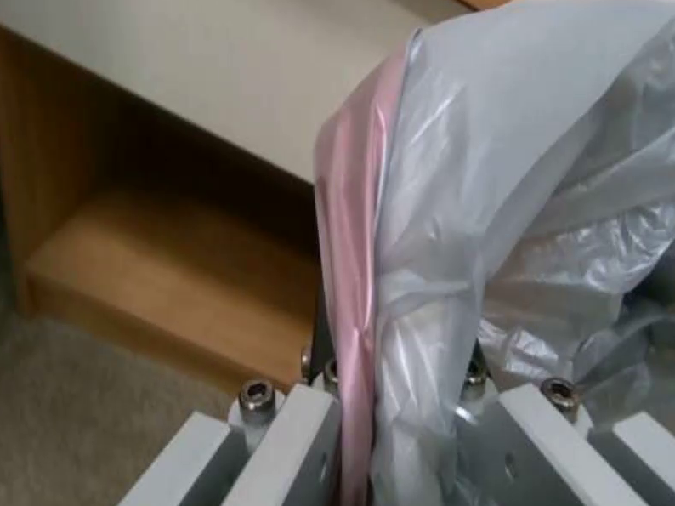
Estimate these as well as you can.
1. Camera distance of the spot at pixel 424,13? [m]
0.284 m
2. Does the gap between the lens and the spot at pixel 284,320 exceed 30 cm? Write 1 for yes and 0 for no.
1
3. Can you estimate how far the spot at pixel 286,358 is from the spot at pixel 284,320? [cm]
4.8 cm
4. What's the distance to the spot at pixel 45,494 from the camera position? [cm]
42.2 cm
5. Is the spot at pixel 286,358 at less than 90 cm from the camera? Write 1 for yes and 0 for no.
1
